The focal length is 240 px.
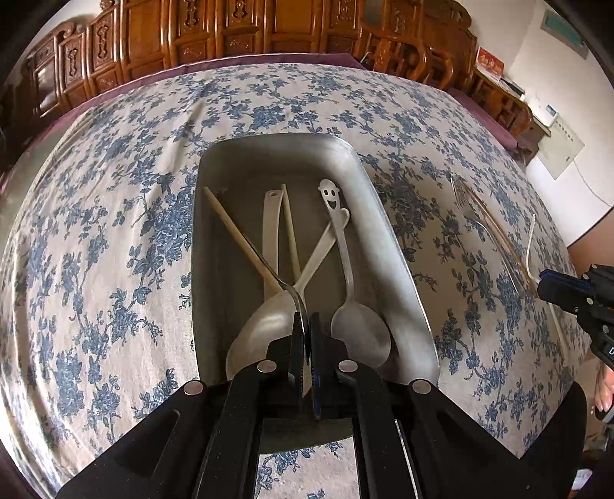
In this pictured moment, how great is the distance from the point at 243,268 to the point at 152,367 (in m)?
0.106

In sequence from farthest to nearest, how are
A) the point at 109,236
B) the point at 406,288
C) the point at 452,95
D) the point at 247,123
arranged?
the point at 452,95 > the point at 247,123 > the point at 109,236 > the point at 406,288

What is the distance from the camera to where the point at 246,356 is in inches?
4.92

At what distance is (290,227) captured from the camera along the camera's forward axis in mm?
190

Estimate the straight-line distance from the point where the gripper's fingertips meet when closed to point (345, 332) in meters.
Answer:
0.036

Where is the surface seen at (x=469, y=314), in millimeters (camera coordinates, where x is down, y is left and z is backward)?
(51, -155, -181)

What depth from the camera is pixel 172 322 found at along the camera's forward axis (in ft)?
0.495

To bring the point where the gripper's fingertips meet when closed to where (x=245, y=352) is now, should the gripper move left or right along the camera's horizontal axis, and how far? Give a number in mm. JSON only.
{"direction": "left", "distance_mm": 35}

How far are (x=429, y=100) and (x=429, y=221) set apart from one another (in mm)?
438

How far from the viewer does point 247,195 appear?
8.05 inches

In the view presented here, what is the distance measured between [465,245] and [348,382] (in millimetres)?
226

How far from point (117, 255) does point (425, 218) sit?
308 mm

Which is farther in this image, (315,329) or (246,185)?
(246,185)

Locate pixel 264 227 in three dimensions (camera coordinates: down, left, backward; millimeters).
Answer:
(-26, 33, -180)

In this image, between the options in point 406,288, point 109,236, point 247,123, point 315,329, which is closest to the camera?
point 315,329

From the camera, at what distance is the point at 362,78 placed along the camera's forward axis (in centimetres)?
40.8

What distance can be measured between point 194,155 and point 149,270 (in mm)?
144

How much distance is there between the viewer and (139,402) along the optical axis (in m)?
0.118

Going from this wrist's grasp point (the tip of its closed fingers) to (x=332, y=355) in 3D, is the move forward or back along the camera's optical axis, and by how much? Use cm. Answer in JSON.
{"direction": "back", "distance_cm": 4.2}

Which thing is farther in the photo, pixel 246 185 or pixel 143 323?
pixel 246 185

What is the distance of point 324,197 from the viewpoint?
0.205 metres

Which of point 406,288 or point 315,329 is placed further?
point 406,288

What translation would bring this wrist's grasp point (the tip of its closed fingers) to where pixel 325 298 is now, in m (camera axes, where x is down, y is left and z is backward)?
(-0.008, -0.014, -0.042)

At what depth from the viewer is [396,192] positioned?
0.775 feet

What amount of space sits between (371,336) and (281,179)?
0.156 metres

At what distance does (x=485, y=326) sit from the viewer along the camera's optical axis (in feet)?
0.583

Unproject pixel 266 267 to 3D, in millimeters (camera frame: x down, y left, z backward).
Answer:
(4, 26, -152)
